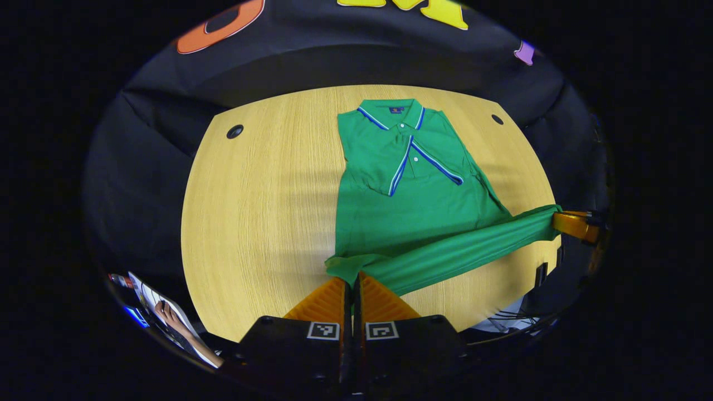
pixel (234, 190) camera distance = 273 mm.
more distant: pixel (292, 102) or pixel (334, 298) = Pixel (292, 102).
pixel (214, 131) camera range = 335 mm.
